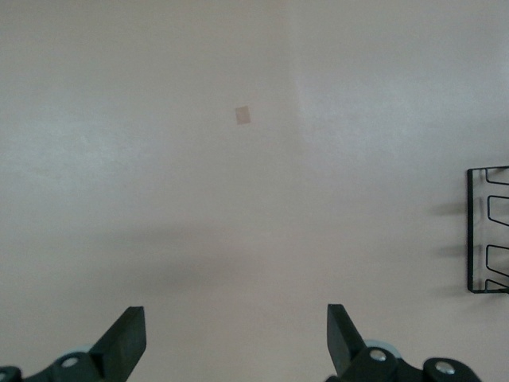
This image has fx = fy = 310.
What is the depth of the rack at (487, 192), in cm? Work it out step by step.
Physical span ≈ 22.8 cm
Edge pixels: (487, 167), (487, 292)
Span in pixels = 292 − 167 = 125 px
Depth = focal length × physical span ÷ span in pixels = 310 × 22.8 ÷ 125 = 56.5 cm
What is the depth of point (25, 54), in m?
0.55
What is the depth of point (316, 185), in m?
0.56
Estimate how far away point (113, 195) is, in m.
0.57
